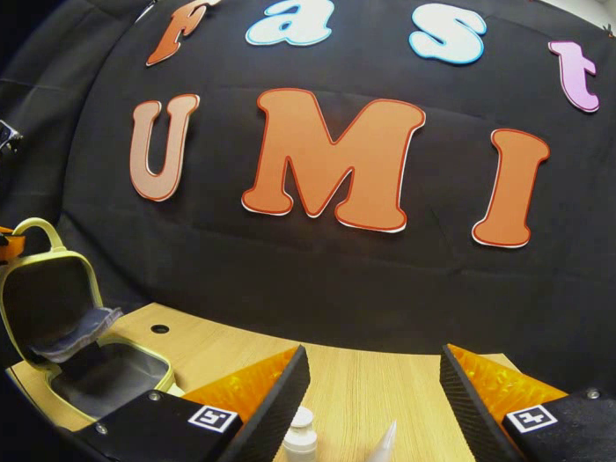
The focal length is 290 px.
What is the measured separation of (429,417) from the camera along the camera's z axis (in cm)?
40.8

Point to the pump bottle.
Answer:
(302, 438)

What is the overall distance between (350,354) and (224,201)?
0.531 meters

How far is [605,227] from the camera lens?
44.2 cm

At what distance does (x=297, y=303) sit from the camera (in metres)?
0.676

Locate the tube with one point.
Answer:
(381, 449)

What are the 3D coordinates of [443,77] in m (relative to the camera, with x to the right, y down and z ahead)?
(0.278, -0.392, 0.489)

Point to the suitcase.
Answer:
(69, 333)

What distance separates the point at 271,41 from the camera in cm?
55.9

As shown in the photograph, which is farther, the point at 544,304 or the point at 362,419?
the point at 544,304

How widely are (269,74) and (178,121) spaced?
10.62 inches

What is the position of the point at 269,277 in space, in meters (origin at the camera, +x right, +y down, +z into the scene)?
(-0.095, 0.126, 0.672)

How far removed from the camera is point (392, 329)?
2.110 ft

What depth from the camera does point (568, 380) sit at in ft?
1.702

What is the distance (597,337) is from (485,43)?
3.510 ft

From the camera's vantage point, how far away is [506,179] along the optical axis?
0.499 metres

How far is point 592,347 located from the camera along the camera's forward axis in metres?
0.483

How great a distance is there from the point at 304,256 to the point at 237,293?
9.00 inches

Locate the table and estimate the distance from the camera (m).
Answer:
(369, 385), 0.533 m

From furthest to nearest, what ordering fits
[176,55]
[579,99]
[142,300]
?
1. [142,300]
2. [176,55]
3. [579,99]

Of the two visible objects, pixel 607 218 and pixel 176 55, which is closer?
pixel 607 218
